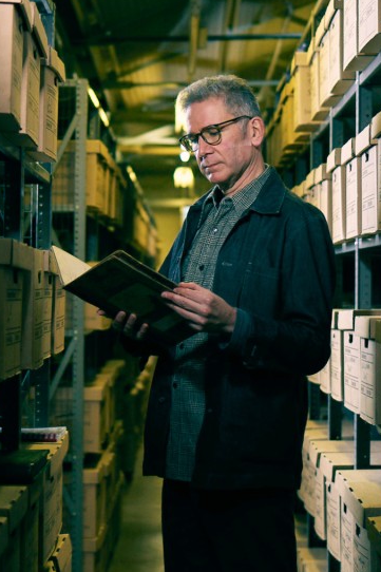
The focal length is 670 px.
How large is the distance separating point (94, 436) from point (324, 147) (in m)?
2.36

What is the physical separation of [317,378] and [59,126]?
2399 mm

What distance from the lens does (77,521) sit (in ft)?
12.1

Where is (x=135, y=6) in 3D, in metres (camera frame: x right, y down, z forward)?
(-0.56, -2.84, 6.76)

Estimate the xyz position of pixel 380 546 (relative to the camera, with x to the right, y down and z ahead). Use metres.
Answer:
(0.55, 0.75, 1.93)

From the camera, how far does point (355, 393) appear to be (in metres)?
2.59

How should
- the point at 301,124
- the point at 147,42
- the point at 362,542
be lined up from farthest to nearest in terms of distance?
the point at 147,42
the point at 301,124
the point at 362,542

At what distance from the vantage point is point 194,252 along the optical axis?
2.17 m

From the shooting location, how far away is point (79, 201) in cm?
371

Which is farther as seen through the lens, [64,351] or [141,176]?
[141,176]

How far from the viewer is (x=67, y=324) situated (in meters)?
3.76

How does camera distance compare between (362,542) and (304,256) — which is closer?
(304,256)

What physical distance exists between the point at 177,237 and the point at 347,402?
103 cm

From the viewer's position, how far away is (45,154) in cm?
231

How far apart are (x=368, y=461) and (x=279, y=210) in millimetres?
1415

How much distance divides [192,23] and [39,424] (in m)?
4.89

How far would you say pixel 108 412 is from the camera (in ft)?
14.3

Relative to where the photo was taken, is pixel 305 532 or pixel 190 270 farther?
pixel 305 532

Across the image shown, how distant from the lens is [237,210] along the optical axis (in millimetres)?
2109

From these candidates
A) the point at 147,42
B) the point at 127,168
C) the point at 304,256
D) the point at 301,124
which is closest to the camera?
the point at 304,256

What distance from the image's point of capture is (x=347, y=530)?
259 centimetres

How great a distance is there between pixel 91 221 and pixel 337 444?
7.34ft

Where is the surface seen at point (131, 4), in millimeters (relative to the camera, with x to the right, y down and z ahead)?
(-596, -2834, 6708)
